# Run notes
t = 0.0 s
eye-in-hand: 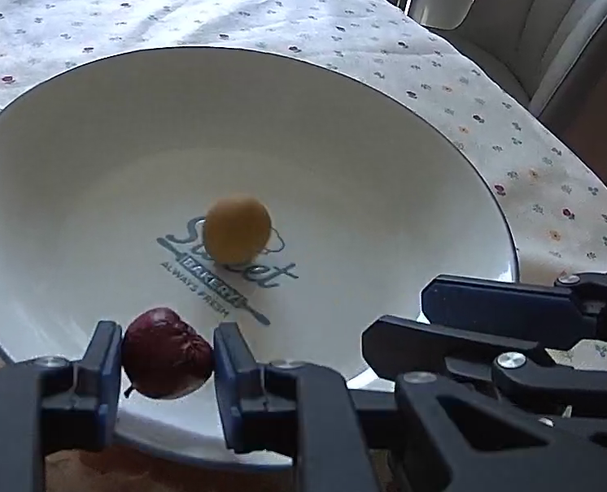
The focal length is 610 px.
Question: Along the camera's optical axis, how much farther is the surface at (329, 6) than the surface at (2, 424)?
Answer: Around 37.2 centimeters

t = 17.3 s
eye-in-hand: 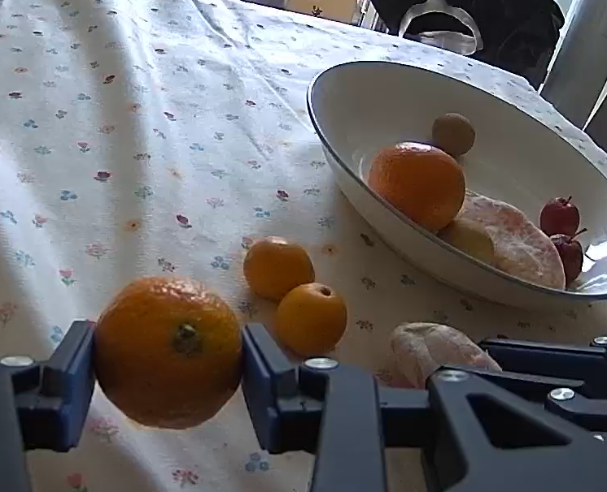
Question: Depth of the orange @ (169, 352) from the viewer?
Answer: Around 12.8 centimeters

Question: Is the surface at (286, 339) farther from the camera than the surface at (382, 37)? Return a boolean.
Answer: False

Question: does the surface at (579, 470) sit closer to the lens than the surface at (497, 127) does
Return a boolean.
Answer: True

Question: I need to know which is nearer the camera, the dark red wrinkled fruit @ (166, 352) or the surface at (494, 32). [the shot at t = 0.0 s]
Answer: The dark red wrinkled fruit @ (166, 352)

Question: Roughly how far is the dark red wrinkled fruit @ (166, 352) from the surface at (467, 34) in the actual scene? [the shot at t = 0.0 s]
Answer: Around 122.0 centimeters

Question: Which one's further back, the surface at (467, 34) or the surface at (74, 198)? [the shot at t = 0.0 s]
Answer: The surface at (467, 34)

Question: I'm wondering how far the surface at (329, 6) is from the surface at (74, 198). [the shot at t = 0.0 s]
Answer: Around 29.7 centimeters

